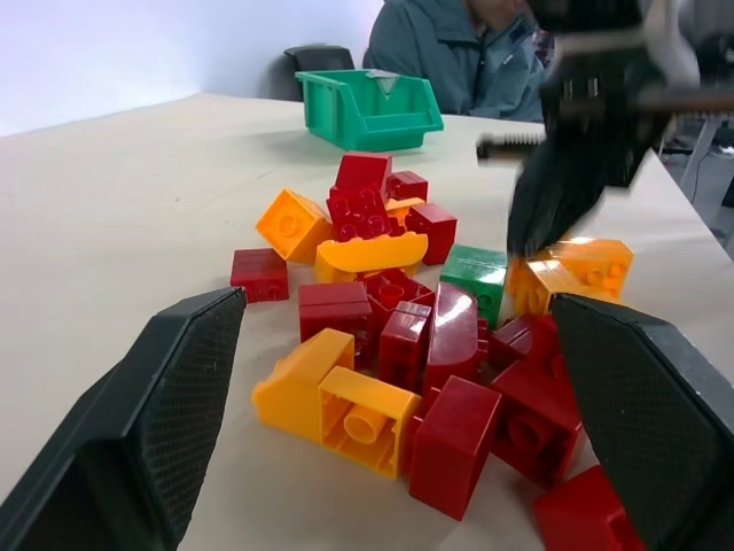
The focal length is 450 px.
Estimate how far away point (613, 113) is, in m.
0.185
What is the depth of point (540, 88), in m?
0.199
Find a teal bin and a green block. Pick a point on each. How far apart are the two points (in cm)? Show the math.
Teal bin: at (356, 111), depth ≈ 51.7 cm
Green block: at (477, 270), depth ≈ 23.1 cm
Offset in the image plane ≈ 19.9 cm
Depth offset = 51.7 - 23.1 = 28.6 cm
Distance = √(offset in the image plane² + depth offset²) = √(19.9² + 28.6²) = 34.8 cm
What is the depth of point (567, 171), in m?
0.192
